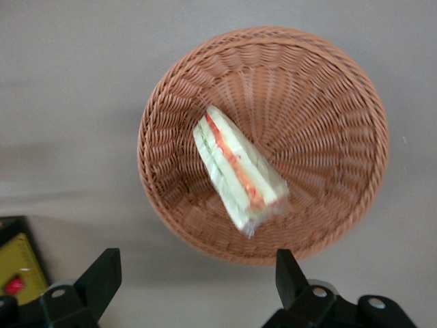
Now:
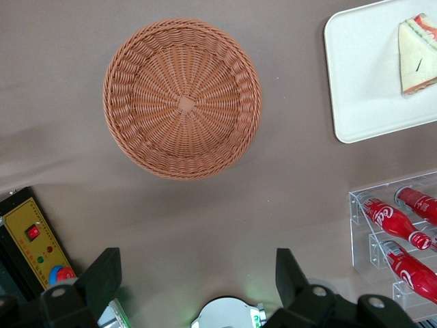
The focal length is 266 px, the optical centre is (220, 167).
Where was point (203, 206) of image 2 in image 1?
[245, 285]
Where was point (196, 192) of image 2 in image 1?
[242, 267]
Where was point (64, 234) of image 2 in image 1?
[59, 279]
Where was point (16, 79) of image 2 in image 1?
[25, 75]
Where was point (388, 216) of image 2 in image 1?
out of view
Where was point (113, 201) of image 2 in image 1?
[128, 254]
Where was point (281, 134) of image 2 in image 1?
[384, 218]
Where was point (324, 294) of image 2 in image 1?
on the gripper
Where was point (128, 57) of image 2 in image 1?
[191, 75]
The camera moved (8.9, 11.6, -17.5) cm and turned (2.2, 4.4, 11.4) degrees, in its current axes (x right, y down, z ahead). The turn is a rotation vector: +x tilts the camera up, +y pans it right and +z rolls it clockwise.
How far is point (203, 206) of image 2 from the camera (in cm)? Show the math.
In image 1: (245, 285)
Lens distortion: small
Corrected for the turn = (245, 285) rotated by (-2.2, -4.4, -11.4) degrees = (249, 291)
Shift in y = 291 - 206 = 85 px
Pixels from centre = 291 - 167 = 124 px
Depth = (focal length * move down - pixels from centre * move ahead) / shift = (266 * 11.6 - 124 * (-17.5)) / 85 = (3085.6 - (-2170)) / 85 = 5255.6 / 85 = 61.8 cm
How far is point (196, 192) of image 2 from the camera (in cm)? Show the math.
In image 1: (242, 267)
Lens distortion: small
Corrected for the turn = (242, 267) rotated by (-2.2, -4.4, -11.4) degrees = (242, 274)
Shift in y = 274 - 192 = 82 px
Pixels from centre = 274 - 167 = 107 px
Depth = (focal length * move down - pixels from centre * move ahead) / shift = (266 * 11.6 - 107 * (-17.5)) / 82 = (3085.6 - (-1872.5)) / 82 = 4958.1 / 82 = 60.5 cm
